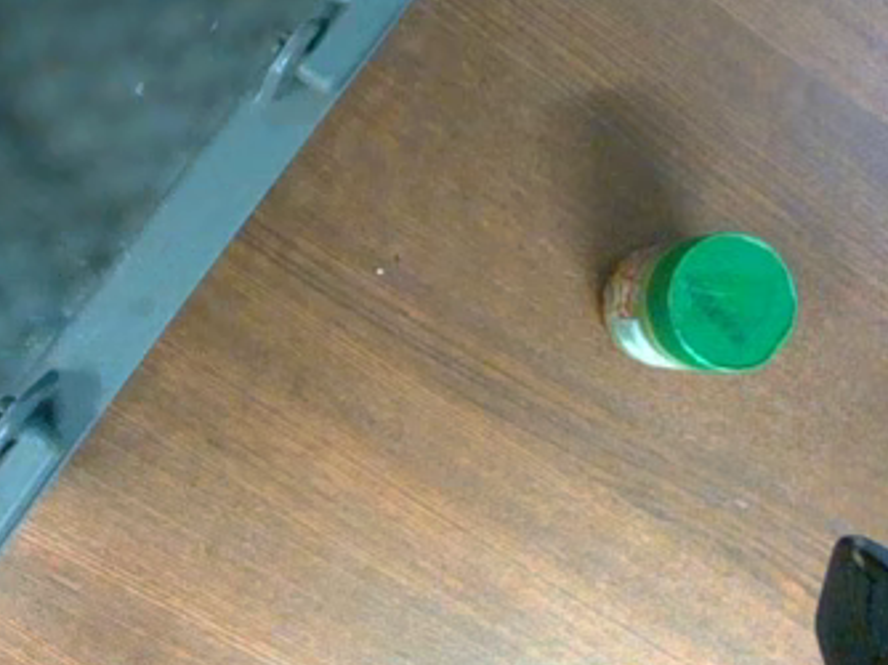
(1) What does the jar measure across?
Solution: 2.4 in
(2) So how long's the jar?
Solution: 3.7 in
